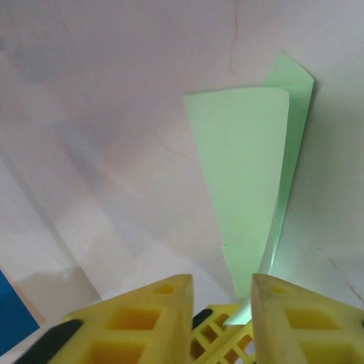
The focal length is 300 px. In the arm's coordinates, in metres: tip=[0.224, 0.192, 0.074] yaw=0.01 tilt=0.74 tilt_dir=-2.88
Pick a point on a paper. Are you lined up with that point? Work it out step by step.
Paper: at (242, 166)
Spot straight below the gripper: (320, 192)
Gap right in the picture: about -0.044 m
Gap up in the picture: about -0.005 m, after correcting for the viewing angle (in raw pixels, the point is above the landing spot)
Picture right, in the arm's axes = (cos(yaw), sin(yaw)) = (cos(0.01), sin(0.01)) = (1.000, 0.010)
Picture up, in the arm's axes = (-sin(yaw), cos(yaw)) = (-0.010, 1.000)
Move = gap right * picture right + gap up * picture up = -0.044 * (1.000, 0.010) + (-0.005) * (-0.010, 1.000) = (-0.044, -0.005) m
Target = tip + move = (0.224, 0.192) + (-0.044, -0.005) = (0.180, 0.187) m
Distance to move = sqrt((-0.044)^2 + (-0.005)^2) = 0.044 m
Lined up (within 0.02 m)? 0.044 >= 0.02, so no
